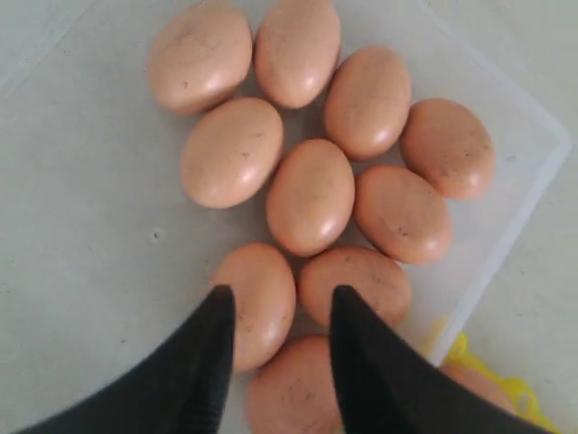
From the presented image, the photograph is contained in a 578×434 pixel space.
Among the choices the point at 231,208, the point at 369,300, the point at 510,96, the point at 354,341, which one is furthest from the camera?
the point at 510,96

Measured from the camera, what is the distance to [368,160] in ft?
0.791

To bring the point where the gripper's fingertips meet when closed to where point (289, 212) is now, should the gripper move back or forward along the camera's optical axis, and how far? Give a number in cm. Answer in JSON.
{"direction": "forward", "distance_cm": 8.1}

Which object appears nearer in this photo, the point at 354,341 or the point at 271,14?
the point at 354,341

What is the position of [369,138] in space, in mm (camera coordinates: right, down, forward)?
(40, -29, 214)

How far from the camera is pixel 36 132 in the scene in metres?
0.221

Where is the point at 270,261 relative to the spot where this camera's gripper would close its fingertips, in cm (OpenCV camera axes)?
(-0.7, -0.4, 7.8)

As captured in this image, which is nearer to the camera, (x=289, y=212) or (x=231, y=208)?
(x=289, y=212)

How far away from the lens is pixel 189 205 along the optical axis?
23.3 cm

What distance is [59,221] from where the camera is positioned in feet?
0.724

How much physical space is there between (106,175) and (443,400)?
0.200 m

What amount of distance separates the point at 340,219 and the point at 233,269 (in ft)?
0.175

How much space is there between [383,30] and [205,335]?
0.226m

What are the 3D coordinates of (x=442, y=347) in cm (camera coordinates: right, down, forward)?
(8.8, 8.5, 25.6)

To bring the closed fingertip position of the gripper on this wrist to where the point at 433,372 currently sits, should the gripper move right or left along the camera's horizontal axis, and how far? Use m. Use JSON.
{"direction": "right", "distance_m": 0.026}

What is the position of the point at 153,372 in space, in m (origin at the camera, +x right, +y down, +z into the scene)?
(-0.023, 0.029, 0.076)

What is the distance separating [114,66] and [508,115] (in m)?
0.230

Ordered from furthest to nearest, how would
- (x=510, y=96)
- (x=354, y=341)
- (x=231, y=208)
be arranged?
(x=510, y=96), (x=231, y=208), (x=354, y=341)

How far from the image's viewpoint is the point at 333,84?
0.214m

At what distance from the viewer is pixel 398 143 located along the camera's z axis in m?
0.233

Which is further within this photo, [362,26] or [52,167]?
[362,26]

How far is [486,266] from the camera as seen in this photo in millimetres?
267

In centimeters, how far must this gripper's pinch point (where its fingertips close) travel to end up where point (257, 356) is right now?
8.7

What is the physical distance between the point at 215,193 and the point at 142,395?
133 mm

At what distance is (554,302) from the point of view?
0.274 meters

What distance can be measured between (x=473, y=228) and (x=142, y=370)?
234 millimetres

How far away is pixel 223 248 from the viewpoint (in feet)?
0.771
